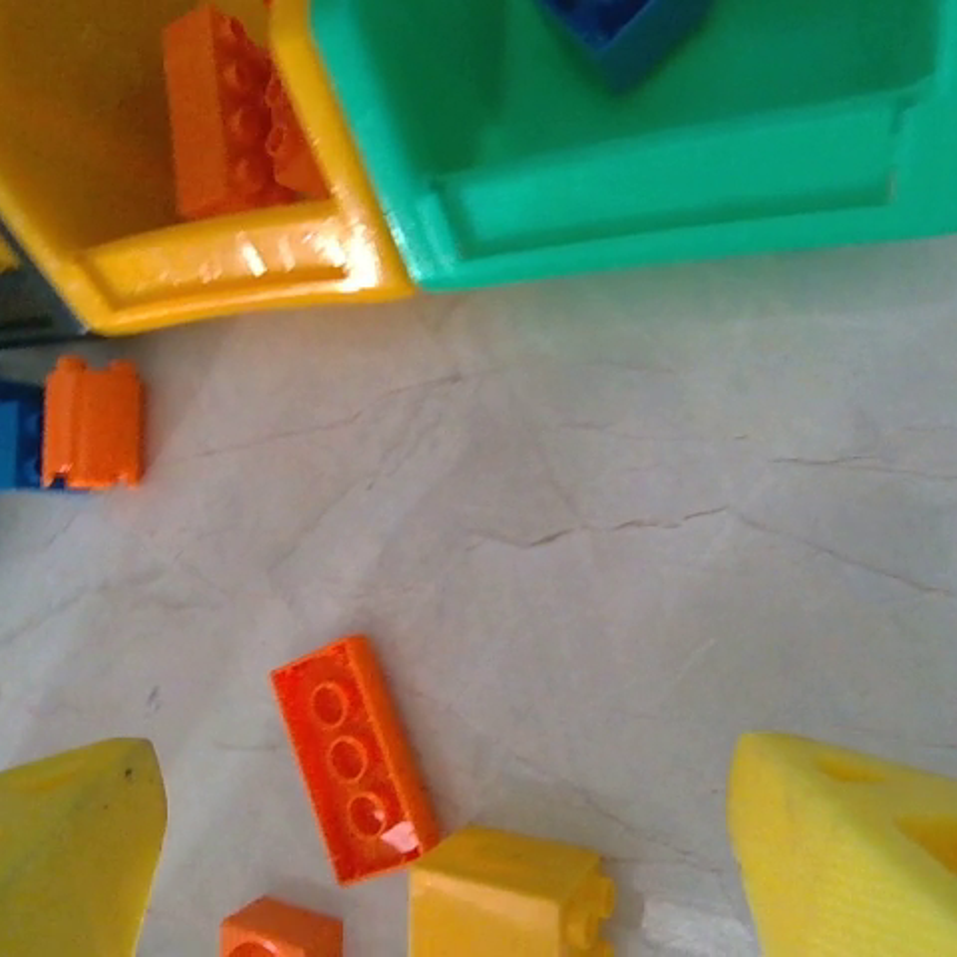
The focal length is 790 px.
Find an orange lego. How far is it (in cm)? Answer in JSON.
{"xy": [355, 758], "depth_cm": 22.5}
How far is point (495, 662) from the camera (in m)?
0.22
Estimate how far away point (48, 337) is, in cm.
27.3
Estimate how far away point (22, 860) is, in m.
0.07
